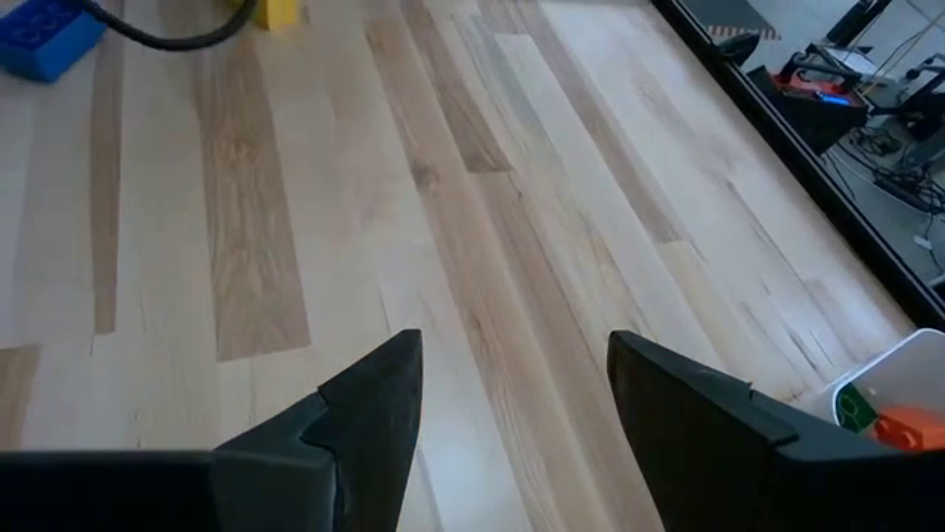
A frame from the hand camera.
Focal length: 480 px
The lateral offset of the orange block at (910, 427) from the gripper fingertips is 0.252 m right.
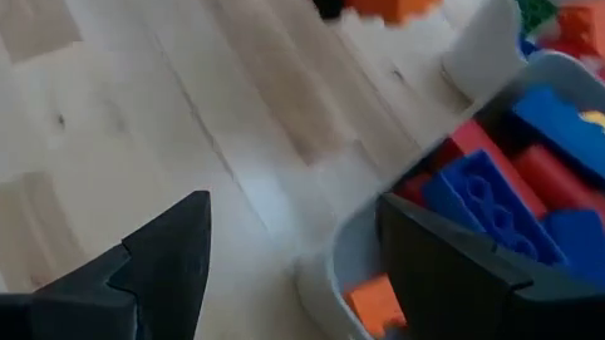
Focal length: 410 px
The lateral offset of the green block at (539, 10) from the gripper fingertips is 0.209 m right.
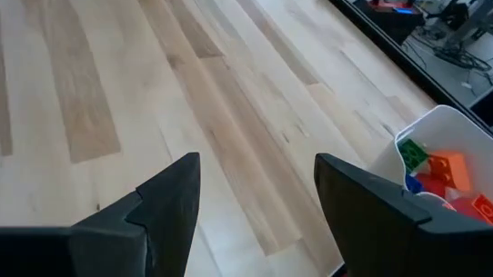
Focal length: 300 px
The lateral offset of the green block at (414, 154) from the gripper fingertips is 0.209 m right.
